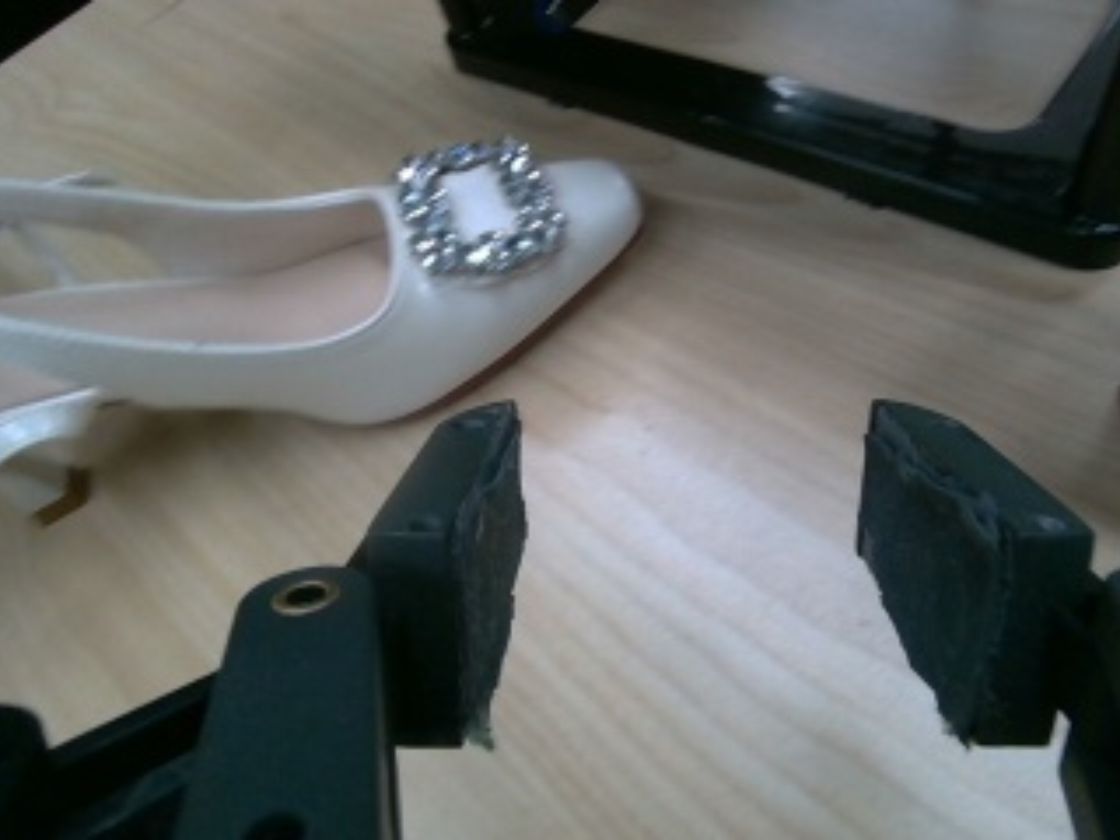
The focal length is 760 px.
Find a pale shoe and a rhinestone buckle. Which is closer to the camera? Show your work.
Pale shoe: pixel (330, 306), depth ≈ 23.3 cm
Rhinestone buckle: pixel (456, 253), depth ≈ 20.6 cm
Comparison: 20.6 < 23.3
Closer: rhinestone buckle
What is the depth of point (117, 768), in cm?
6.2
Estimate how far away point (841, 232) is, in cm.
22.9
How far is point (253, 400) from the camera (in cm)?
19.9
